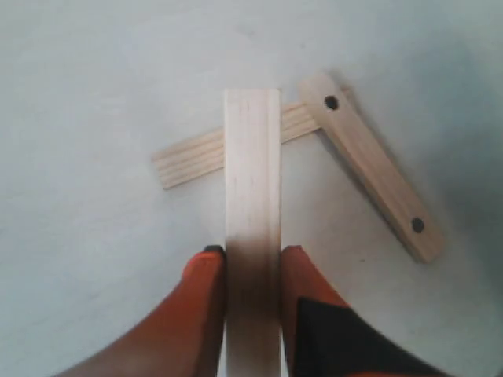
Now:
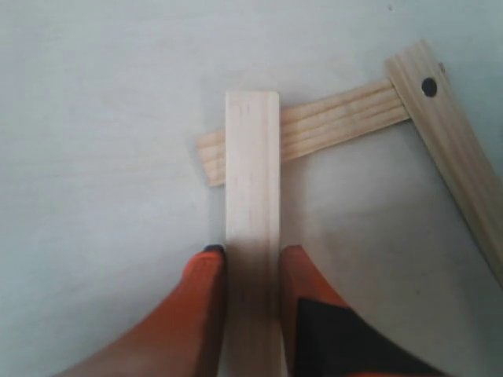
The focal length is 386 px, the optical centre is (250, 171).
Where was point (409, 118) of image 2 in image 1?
[320, 128]
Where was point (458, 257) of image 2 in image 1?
[374, 230]
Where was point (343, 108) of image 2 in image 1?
hidden
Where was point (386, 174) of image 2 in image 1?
[307, 173]
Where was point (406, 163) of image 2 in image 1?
[323, 163]
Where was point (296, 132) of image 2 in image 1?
hidden
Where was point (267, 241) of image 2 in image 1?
moved
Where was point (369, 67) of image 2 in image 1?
[285, 93]
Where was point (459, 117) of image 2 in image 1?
[358, 122]
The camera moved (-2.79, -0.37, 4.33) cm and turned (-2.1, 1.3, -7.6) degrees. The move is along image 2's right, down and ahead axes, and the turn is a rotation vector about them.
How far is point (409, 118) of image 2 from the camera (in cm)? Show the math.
Same point in image 1: (320, 128)
Lens distortion: small
With the camera's turn undone = (320, 128) rotated by (2.1, -1.3, 7.6) degrees = (317, 123)
Shift in x = 317 - 409 = -92 px
Pixels from centre = 317 - 250 = 67 px
Depth = (focal length * move right - pixels from centre * move ahead) / shift = (386 * (-2.79) - 67 * 4.33) / (-92) = (-1076.94 - 290.11) / (-92) = -1367.05 / (-92) = 14.9 cm
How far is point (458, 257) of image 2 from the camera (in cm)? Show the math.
Same point in image 1: (374, 230)
Lens distortion: small
With the camera's turn undone = (374, 230) rotated by (2.1, -1.3, 7.6) degrees = (356, 230)
Shift in x = 356 - 458 = -102 px
Pixels from centre = 356 - 250 = 106 px
Depth = (focal length * move right - pixels from centre * move ahead) / shift = (386 * (-2.79) - 106 * 4.33) / (-102) = (-1076.94 - 458.98) / (-102) = -1535.92 / (-102) = 15.1 cm
